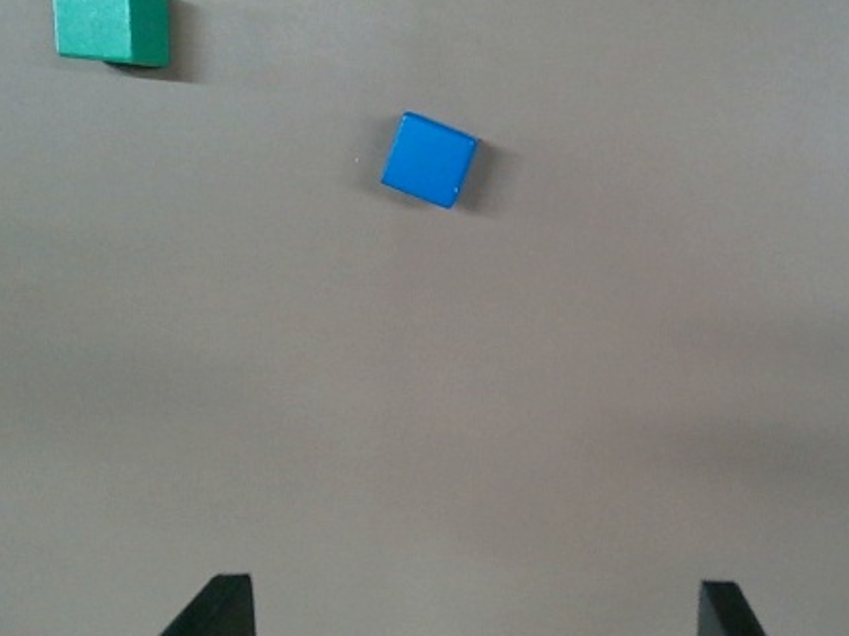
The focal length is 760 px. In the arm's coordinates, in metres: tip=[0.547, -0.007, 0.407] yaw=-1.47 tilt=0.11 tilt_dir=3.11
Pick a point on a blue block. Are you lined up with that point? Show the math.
Blue block: at (433, 153)
Going straight down, the gripper lands at: (523, 275)
Gap right in the picture ≈ -0.057 m
Gap up in the picture ≈ 0.090 m
Picture right, in the arm's axes = (cos(yaw), sin(yaw)) = (cos(-1.47), sin(-1.47)) = (0.101, -0.995)
Picture up, in the arm's axes = (-sin(yaw), cos(yaw)) = (0.995, 0.101)
Move = gap right * picture right + gap up * picture up = -0.057 * (0.101, -0.995) + 0.090 * (0.995, 0.101) = (0.084, 0.066) m
New position = tip + move = (0.547, -0.007) + (0.084, 0.066) = (0.631, 0.059) m
Distance to move = sqrt(0.084^2 + 0.066^2) = 0.107 m
Lined up (within 0.02 m)? 0.107 >= 0.02, so no
